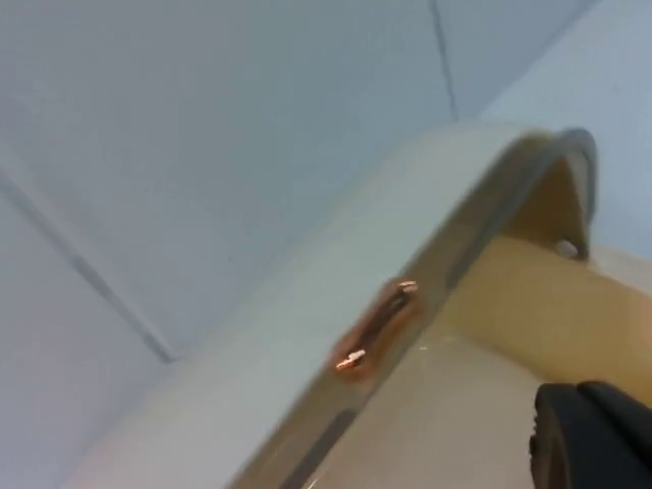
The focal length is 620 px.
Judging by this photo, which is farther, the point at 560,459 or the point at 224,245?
the point at 224,245

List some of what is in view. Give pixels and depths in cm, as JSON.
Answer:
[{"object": "small copper-coloured clasp", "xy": [377, 326], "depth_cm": 24.4}]

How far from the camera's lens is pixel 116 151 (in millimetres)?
441

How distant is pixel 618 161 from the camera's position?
0.614 metres

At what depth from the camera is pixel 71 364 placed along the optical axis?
501 mm

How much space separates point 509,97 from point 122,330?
0.500 m

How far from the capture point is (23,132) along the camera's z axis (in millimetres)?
394

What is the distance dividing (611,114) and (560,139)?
0.419 meters

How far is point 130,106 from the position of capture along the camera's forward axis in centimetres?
43.3

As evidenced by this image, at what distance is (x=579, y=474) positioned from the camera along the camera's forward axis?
11.2 cm

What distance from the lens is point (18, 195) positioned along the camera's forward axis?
410mm

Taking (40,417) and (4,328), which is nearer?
(4,328)

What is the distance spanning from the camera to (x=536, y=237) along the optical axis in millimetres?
387

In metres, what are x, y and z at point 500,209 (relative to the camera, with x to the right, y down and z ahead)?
(0.075, -0.021, 0.276)

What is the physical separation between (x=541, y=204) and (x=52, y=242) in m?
0.326

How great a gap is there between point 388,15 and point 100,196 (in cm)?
29.6

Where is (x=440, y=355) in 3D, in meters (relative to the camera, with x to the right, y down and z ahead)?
(0.091, 0.082, 0.518)

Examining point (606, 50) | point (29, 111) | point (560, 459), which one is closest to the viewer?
point (560, 459)
